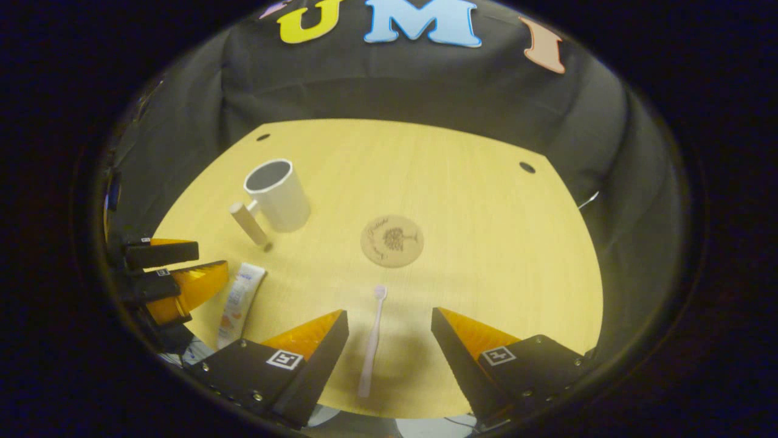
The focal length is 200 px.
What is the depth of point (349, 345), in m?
0.21
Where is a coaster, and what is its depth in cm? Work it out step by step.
Location: (392, 238)
Opposite edges: (360, 241), (423, 241)
Apparent size = 423 − 360 = 63 px
Physical size ≈ 9.6 cm
Distance from the camera = focal length × physical size / apparent size = 200 × 9.6 / 63 = 30.5 cm
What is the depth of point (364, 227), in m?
0.32
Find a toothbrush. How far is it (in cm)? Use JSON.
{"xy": [379, 292], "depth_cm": 25.1}
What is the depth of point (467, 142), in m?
0.51
